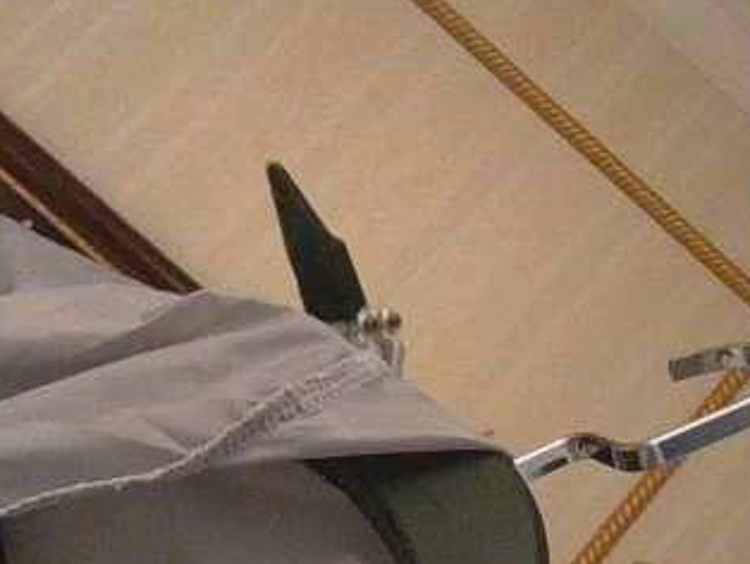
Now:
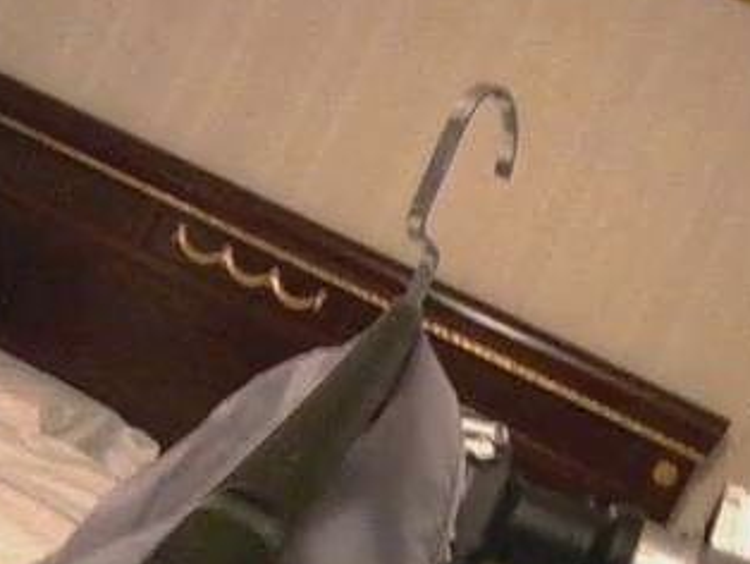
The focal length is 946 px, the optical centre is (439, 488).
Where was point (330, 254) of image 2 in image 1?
[131, 258]
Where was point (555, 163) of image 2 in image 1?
[386, 248]
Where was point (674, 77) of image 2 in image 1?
[514, 207]
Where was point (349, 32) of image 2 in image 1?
[220, 55]
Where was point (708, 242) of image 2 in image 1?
[507, 365]
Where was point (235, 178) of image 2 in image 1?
[57, 154]
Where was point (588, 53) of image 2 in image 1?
[443, 158]
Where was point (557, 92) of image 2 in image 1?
[405, 183]
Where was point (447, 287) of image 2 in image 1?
hidden
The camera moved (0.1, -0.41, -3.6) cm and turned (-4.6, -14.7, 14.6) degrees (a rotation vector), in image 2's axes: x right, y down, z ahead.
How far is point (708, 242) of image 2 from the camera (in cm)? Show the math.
Match in image 1: (507, 365)
Lens distortion: small
Without the rotation = (507, 365) rotated by (4.6, 14.7, -14.6) degrees = (715, 233)
Disparity in y = 233 − 242 = -9 px, too small to triangulate
Depth ≈ 182.7 cm
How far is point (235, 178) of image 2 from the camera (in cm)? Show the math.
Match in image 1: (57, 154)
Lens distortion: small
Without the rotation = (57, 154) rotated by (4.6, 14.7, -14.6) degrees = (234, 169)
Disparity in y = 169 − 178 = -9 px, too small to triangulate
Depth ≈ 196.6 cm
